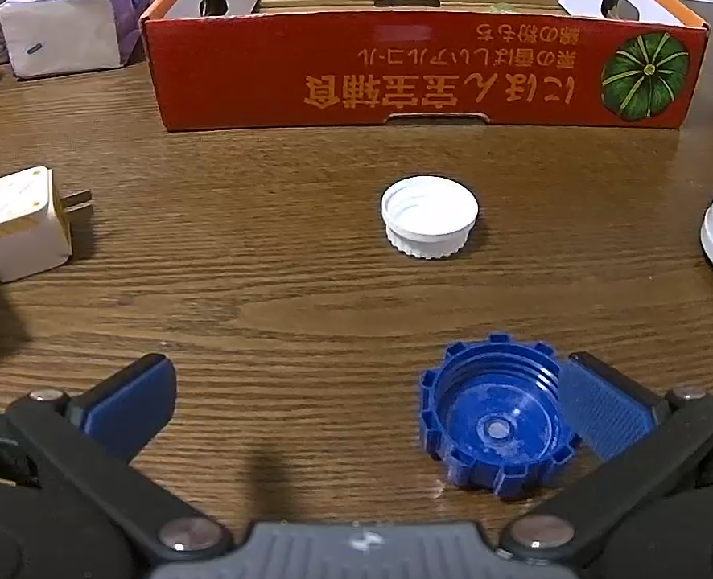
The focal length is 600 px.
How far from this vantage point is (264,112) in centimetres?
32.5

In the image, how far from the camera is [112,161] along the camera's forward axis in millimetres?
315

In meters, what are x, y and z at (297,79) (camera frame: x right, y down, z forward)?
(-0.032, -0.112, 0.309)

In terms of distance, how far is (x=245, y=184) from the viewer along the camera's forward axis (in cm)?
29.6

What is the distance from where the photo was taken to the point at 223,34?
288mm

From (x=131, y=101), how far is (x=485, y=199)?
0.242m

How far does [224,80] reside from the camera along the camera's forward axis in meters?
0.309

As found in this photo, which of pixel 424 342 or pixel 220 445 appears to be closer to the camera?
pixel 220 445

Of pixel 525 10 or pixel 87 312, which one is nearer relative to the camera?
pixel 87 312

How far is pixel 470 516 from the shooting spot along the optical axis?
0.173 m

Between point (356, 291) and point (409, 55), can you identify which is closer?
point (356, 291)

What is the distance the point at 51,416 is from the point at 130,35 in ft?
1.358

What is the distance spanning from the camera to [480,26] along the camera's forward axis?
28.6cm

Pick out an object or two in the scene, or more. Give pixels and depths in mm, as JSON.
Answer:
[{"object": "blue cap", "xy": [492, 421], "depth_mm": 193}]

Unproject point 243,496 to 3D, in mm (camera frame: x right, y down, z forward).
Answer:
(-35, 66, 180)

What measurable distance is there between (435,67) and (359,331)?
0.526 ft

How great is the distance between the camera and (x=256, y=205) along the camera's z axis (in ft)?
0.928

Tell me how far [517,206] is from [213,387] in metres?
0.163
